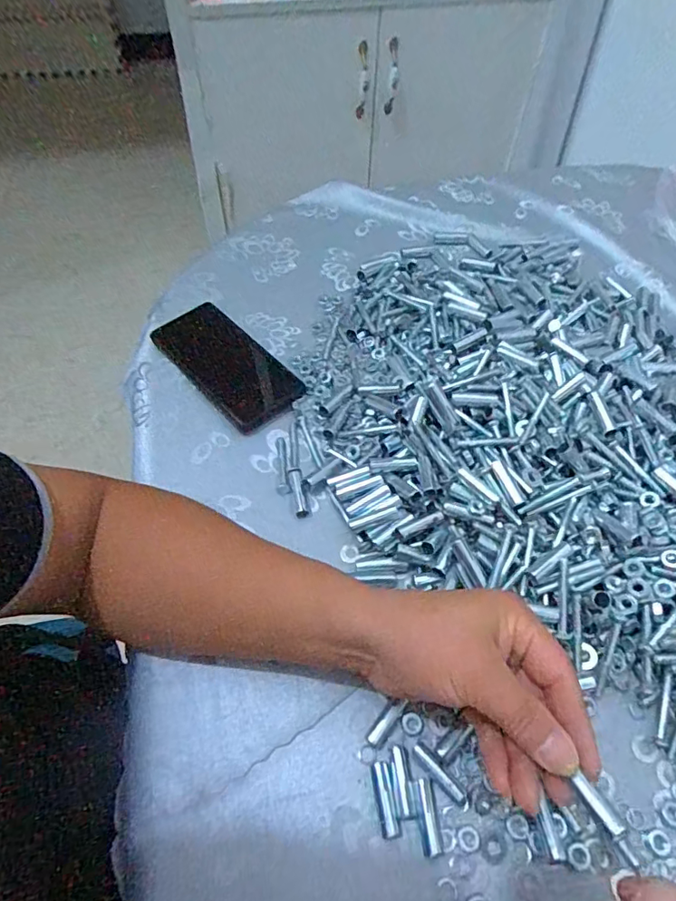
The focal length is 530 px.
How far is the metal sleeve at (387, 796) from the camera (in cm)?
32.4
